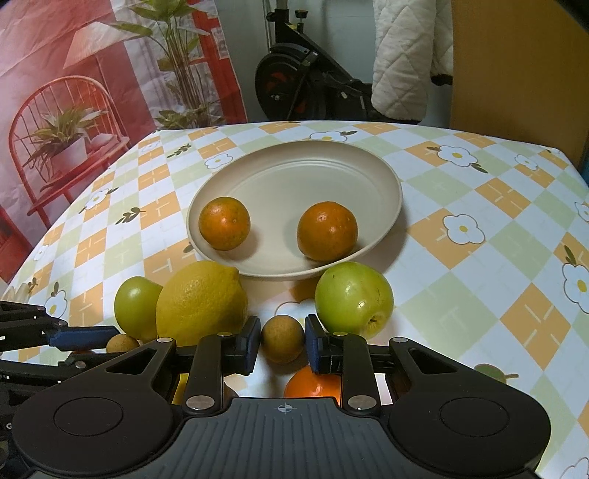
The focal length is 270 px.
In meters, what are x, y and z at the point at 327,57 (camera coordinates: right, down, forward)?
(0.178, -0.811, 0.886)

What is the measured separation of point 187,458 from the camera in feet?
0.122

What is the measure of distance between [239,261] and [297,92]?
45.01 inches

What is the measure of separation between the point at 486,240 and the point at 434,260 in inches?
2.47

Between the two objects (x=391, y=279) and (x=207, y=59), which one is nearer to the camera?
(x=391, y=279)

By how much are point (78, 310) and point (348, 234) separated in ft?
0.924

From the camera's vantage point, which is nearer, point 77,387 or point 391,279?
point 77,387

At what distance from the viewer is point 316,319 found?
5.46 inches

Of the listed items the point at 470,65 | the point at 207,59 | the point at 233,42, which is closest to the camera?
the point at 470,65

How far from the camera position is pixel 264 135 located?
409 millimetres

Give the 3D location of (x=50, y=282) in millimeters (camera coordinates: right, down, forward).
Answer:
(-324, 34, 278)

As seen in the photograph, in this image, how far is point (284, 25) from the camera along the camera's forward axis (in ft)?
2.849

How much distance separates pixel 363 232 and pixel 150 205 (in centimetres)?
27.5

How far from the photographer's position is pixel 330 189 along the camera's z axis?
0.267 metres

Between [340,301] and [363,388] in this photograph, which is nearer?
[363,388]

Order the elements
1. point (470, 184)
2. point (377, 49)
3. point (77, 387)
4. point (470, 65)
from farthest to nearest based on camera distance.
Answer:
point (377, 49) > point (470, 65) > point (470, 184) > point (77, 387)

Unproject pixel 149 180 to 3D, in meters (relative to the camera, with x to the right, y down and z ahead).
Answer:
(-0.211, -0.121, 0.386)

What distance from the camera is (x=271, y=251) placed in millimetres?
230

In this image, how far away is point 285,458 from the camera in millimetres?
39

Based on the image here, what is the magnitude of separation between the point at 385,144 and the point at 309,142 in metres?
0.111

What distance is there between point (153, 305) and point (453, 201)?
0.923ft

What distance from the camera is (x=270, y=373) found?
6.51 inches

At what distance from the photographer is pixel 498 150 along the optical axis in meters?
0.285
